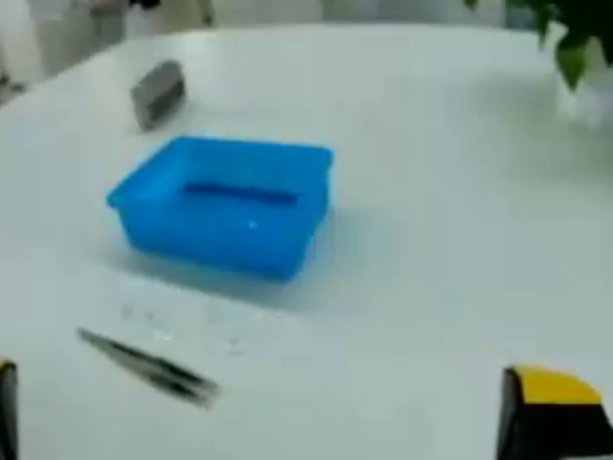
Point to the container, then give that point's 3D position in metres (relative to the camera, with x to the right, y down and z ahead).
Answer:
(222, 201), at (-0.079, -0.027, 0.394)

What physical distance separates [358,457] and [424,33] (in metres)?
0.835

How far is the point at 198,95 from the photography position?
2.085 ft

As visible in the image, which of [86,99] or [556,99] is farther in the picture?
[86,99]

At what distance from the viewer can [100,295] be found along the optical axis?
1.023ft

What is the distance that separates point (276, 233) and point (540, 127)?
374mm

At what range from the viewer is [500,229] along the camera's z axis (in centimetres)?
33.7

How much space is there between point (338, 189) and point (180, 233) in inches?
6.13

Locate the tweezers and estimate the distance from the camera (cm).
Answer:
(150, 365), 26.1 cm

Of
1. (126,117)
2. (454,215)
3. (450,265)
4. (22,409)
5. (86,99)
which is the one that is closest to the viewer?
(22,409)

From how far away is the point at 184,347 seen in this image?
273 mm

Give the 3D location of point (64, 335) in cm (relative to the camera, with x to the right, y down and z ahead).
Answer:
(-17.9, 8.7, 27.9)

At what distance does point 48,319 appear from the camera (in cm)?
29.0

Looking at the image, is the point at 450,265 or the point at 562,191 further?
the point at 562,191

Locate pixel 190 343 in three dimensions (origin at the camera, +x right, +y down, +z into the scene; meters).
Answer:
(-0.076, 0.079, 0.275)

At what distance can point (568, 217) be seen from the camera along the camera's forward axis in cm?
33.5

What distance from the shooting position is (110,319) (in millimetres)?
293

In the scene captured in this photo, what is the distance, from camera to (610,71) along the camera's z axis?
0.408 metres

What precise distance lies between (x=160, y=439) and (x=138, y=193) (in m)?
0.218
